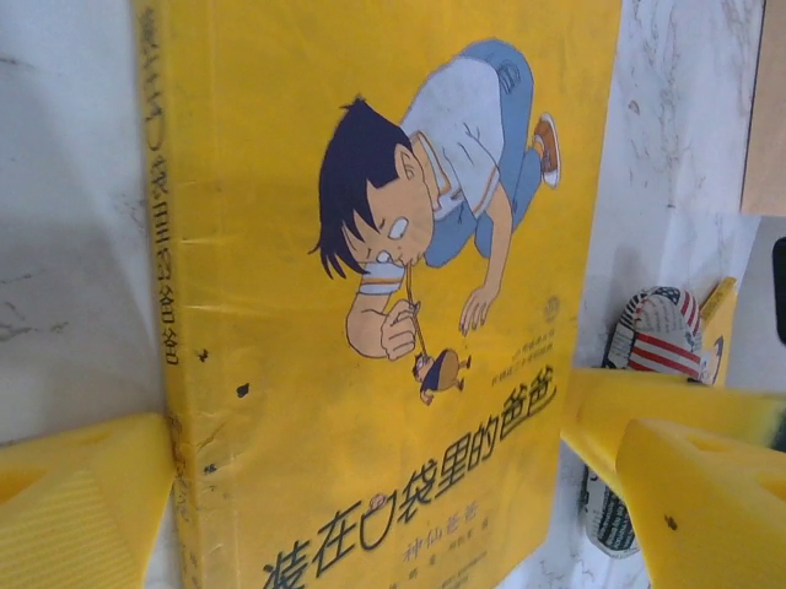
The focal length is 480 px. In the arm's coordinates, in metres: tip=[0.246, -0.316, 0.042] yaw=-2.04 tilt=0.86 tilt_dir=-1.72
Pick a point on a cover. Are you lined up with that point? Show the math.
Cover: at (370, 246)
Where the gripper would land if lowered straight down: (334, 408)
Gap right in the image ≈ 0.012 m
Gap up in the image ≈ 0.035 m
Image right, in the arm's axes = (cos(yaw), sin(yaw)) = (cos(-2.04), sin(-2.04)) = (-0.452, -0.892)
Image up, in the arm's axes = (-sin(yaw), cos(yaw)) = (0.892, -0.452)
Move = gap right × image right + gap up × image up = 0.012 × (-0.452, -0.892) + 0.035 × (0.892, -0.452) = (0.026, -0.027) m
Goal = tip + move = (0.246, -0.316) + (0.026, -0.027) = (0.272, -0.343) m
Length of the move = √(0.026² + (-0.027)²) = 0.037 m
Lined up (within 0.02 m)? 0.037 ≥ 0.02, so no
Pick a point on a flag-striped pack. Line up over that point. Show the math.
Flag-striped pack: at (657, 338)
Where the gripper would land if lowered straight down: (334, 408)
Gap right in the image ≈ 0.199 m
Gap up in the image ≈ -0.034 m, after correcting for the viewing angle (in raw pixels, the point is above the landing spot)
Image right, in the arm's axes = (cos(yaw), sin(yaw)) = (cos(-2.04), sin(-2.04)) = (-0.452, -0.892)
Image up, in the arm's axes = (-sin(yaw), cos(yaw)) = (0.892, -0.452)
Move = gap right × image right + gap up × image up = 0.199 × (-0.452, -0.892) + (-0.034) × (0.892, -0.452) = (-0.120, -0.162) m
Goal = tip + move = (0.246, -0.316) + (-0.120, -0.162) = (0.126, -0.478) m
Length of the move = √((-0.120)² + (-0.162)²) = 0.202 m
Lined up to begin with (within 0.02 m)? 0.202 ≥ 0.02, so no
